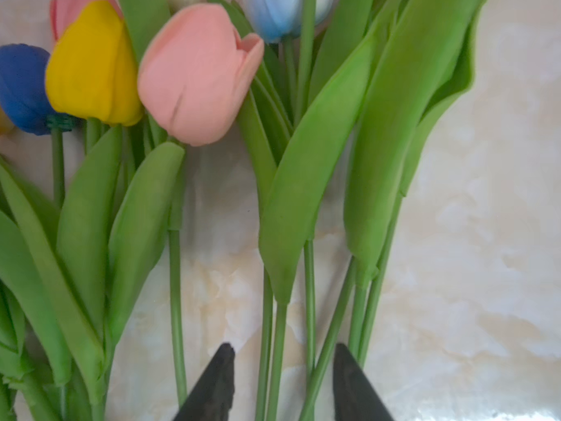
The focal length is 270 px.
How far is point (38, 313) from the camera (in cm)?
13.9
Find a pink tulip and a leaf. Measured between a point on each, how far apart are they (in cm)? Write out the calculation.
Pink tulip: pixel (199, 65), depth ≈ 8.9 cm
Leaf: pixel (142, 217), depth ≈ 10.8 cm
Gap in the image plane ≈ 5.5 cm
Depth gap = 10.8 - 8.9 = 1.9 cm
Total distance = sqrt(gap in the image plane^2 + depth gap^2) = sqrt(5.5^2 + 1.9^2) = 5.8 cm
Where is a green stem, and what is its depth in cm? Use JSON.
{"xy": [317, 379], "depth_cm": 13.3}
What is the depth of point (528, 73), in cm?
12.8
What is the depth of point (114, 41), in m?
0.104
